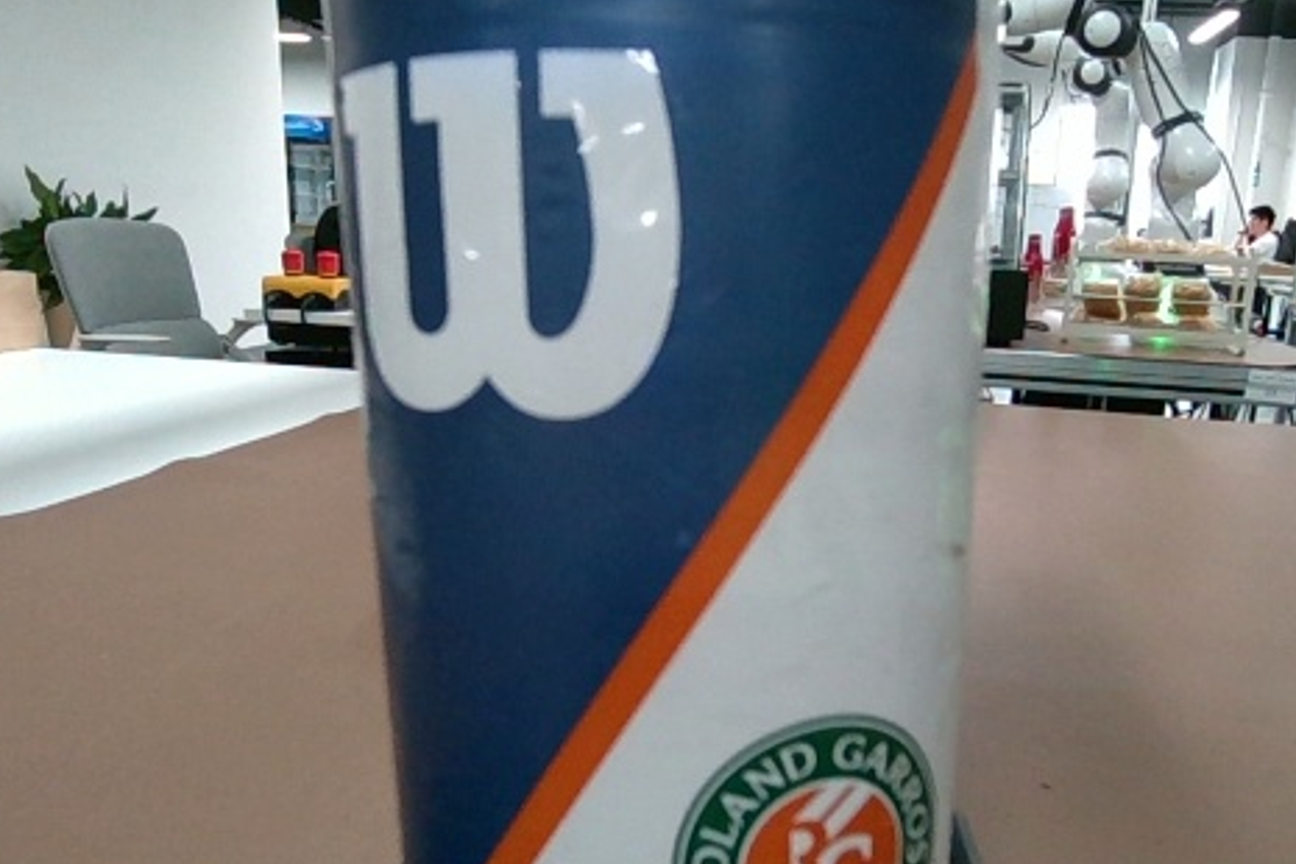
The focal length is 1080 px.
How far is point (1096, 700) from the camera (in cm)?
42.2
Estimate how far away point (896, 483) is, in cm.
9.9
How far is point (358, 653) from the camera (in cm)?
43.9
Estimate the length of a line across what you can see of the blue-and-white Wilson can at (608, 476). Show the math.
Real span ~ 5.8 cm
Edge pixels: (374, 476), (968, 476)
Span in pixels = 968 - 374 = 594 px
